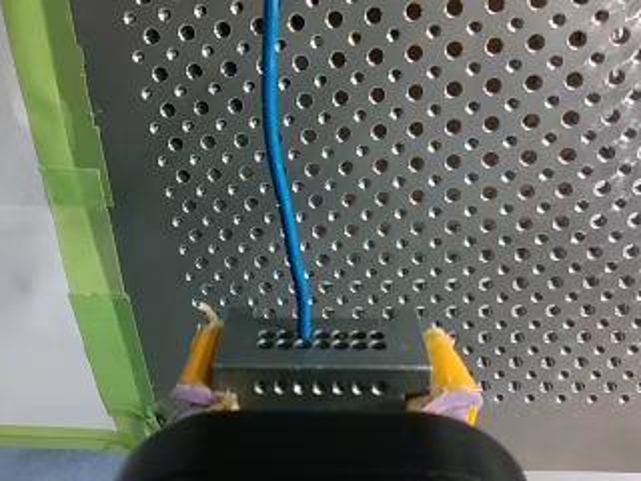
quick check: the spot at x=159, y=55 or the spot at x=121, y=301 closer to cam? the spot at x=159, y=55
Estimate how far from the lens the spot at x=177, y=231 is. No need to be exact. 39 centimetres
Distance between the spot at x=121, y=301 and the spot at x=307, y=155 please
No need to be exact. 17 centimetres
What's the z-distance of the spot at x=347, y=75 from the camera? No need to be exact. 33 centimetres
So how far is the spot at x=177, y=231 from the spot at x=159, y=55? No need to be exact. 11 centimetres
Estimate how far from the lens the spot at x=307, y=155 is. No need to be exact. 35 centimetres
What distance separates the spot at x=201, y=101 from the camera? No need to be exact. 35 centimetres
